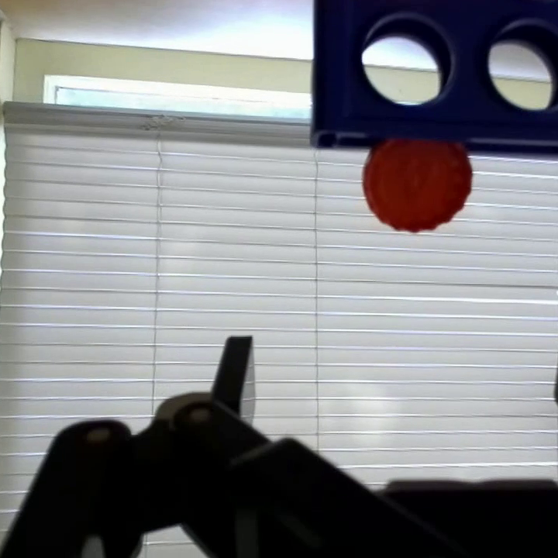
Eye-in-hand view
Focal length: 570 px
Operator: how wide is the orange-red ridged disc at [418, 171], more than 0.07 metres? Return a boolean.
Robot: False
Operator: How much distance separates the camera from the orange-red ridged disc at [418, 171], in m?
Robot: 0.161 metres.
